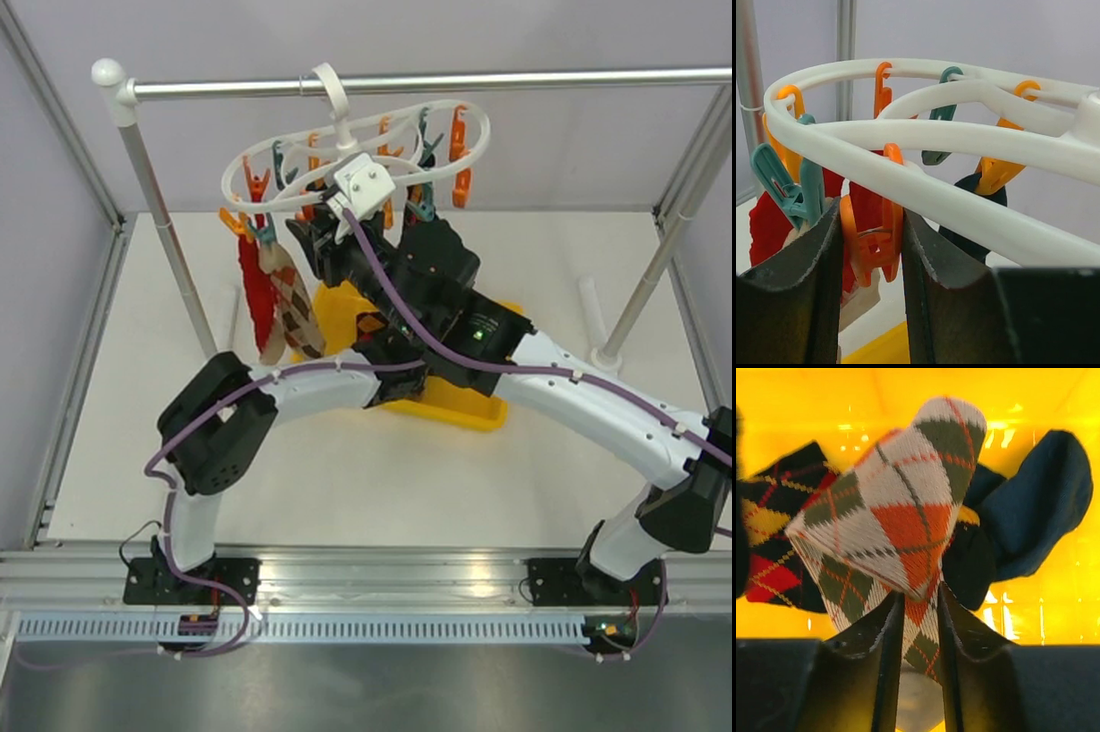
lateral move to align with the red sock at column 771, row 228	5.9 cm left
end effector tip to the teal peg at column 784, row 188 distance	4.8 cm
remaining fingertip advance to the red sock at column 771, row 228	2.0 cm
